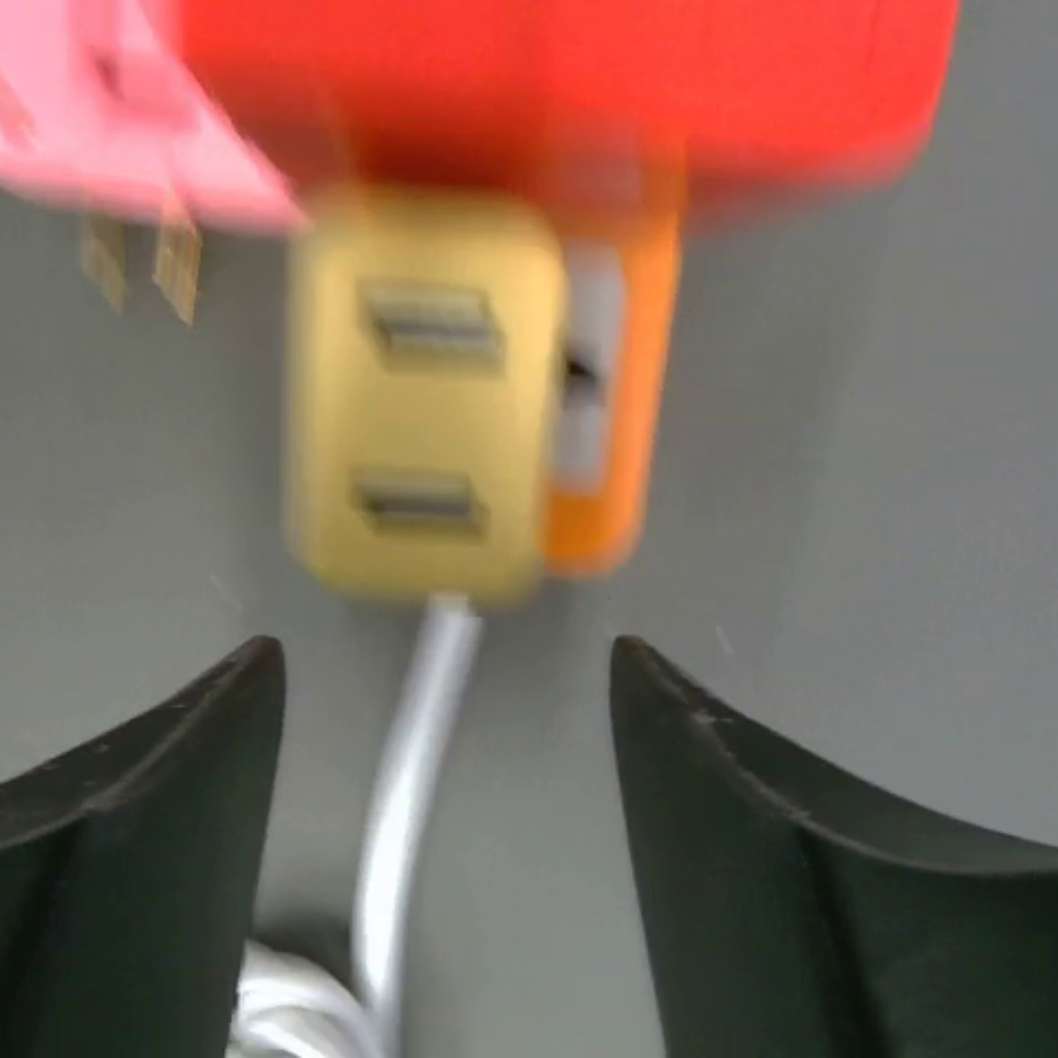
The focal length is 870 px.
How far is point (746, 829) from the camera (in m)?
0.08
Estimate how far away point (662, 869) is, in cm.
10.8
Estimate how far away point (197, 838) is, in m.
0.10
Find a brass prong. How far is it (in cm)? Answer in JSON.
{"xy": [104, 232], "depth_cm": 14.6}
